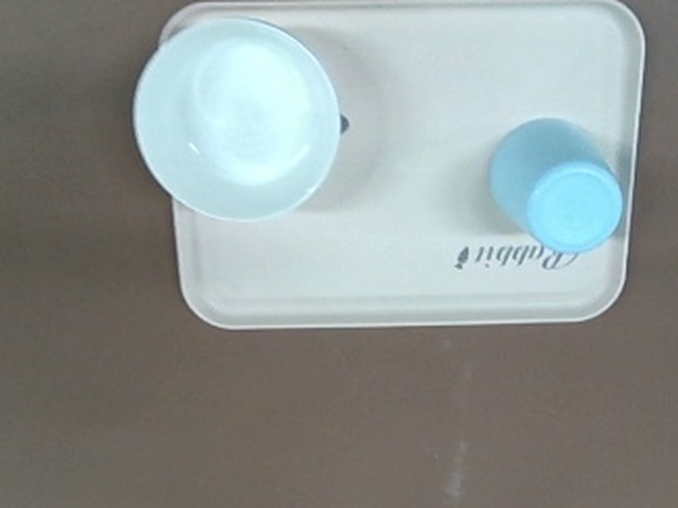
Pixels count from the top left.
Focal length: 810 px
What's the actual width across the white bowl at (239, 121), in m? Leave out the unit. 0.121
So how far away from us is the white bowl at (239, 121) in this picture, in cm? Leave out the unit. 50.5
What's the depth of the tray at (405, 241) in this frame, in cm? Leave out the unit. 55.0
